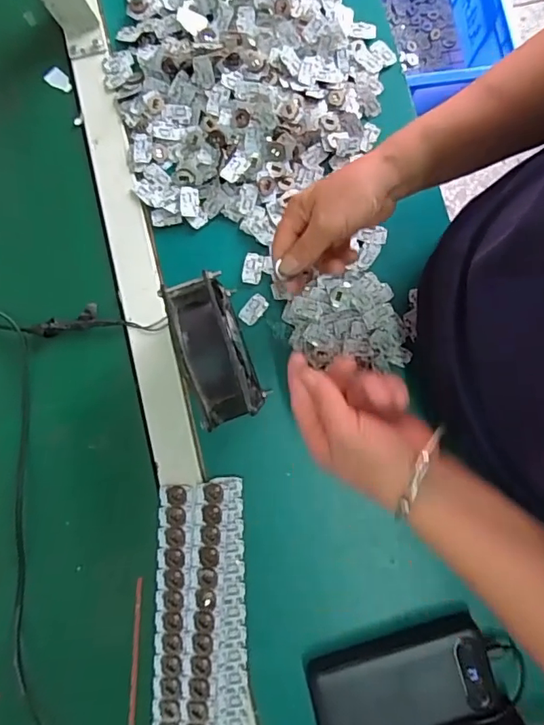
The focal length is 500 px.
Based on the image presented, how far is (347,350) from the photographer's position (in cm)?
47.8

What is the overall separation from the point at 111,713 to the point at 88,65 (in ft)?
2.004

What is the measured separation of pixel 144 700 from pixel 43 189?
55.0 centimetres

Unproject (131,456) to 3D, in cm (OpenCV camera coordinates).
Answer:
(-13.0, 7.8, 51.3)

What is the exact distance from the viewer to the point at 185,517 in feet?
1.649

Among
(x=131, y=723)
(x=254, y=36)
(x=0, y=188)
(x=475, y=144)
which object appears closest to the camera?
(x=475, y=144)

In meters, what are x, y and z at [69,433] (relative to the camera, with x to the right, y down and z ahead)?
(-0.191, 0.056, 0.518)

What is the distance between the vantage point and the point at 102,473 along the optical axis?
516mm

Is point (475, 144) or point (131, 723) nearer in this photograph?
point (475, 144)

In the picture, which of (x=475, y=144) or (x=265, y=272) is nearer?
(x=475, y=144)

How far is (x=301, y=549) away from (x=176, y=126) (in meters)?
0.428

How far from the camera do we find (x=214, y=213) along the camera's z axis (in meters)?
0.491

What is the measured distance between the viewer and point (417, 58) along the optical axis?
0.739 meters

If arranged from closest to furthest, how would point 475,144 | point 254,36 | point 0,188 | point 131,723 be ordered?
point 475,144 < point 254,36 < point 131,723 < point 0,188

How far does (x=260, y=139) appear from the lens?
0.471 meters

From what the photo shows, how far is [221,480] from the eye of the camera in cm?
50.1

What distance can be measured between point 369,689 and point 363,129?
0.520 meters

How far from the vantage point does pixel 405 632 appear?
1.645 feet

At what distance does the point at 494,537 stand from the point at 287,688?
0.939 feet

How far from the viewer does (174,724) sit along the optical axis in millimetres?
511

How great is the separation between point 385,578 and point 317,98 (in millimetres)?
472

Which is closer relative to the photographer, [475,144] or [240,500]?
[475,144]

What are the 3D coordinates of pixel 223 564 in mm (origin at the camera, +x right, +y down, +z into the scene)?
(-40, 171, 500)
